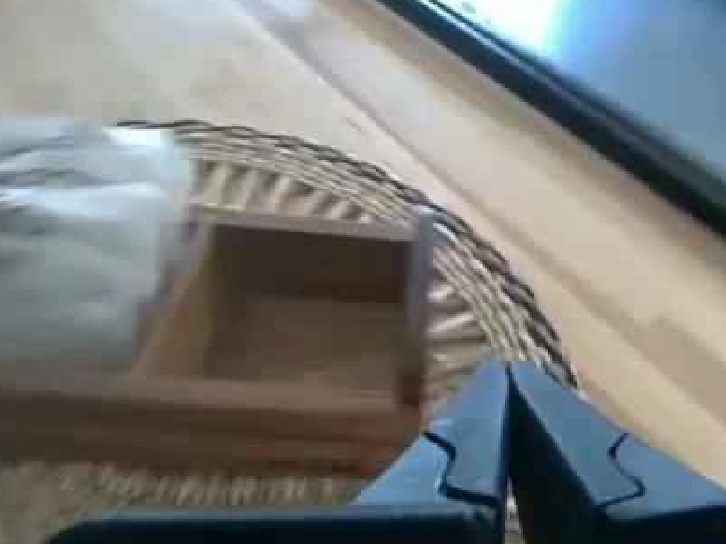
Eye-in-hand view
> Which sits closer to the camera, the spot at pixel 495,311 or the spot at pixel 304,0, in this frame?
The spot at pixel 495,311
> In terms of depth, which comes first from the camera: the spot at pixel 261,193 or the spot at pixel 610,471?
The spot at pixel 610,471
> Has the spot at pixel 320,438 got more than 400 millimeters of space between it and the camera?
No
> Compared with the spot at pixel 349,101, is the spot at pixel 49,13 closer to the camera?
No
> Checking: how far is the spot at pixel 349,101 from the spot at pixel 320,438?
245 millimeters
